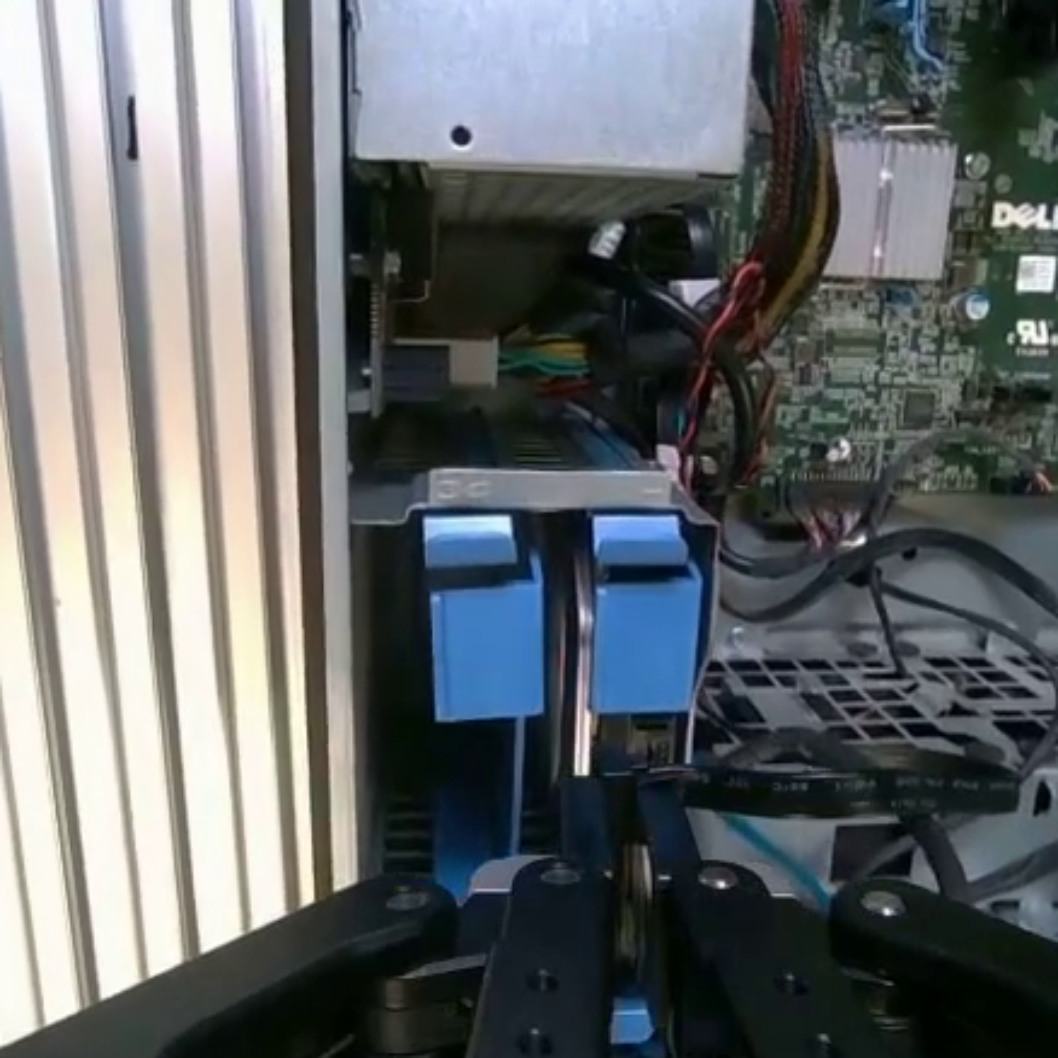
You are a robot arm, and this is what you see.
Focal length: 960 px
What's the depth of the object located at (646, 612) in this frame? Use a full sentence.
From where the picture was taken, the object located at (646, 612) is about 17.9 centimeters away.
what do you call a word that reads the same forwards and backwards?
it's called a palindrome.
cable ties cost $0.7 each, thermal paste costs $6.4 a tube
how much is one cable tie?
$0.7
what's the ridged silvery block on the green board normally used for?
drawing heat away from a chip
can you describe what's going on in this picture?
a black gripper is reaching into an open computer, with its jaws near some blue plastic parts in a metal bay. there's a green circuit board at the upper right, a metal box at the top and lots of loose cables around. a pale ridged surface fills the left side.
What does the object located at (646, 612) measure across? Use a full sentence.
The object located at (646, 612) is approximately 2.2 centimeters in width.
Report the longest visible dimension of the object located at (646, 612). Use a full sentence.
The length of the object located at (646, 612) is about 3.9 centimeters.
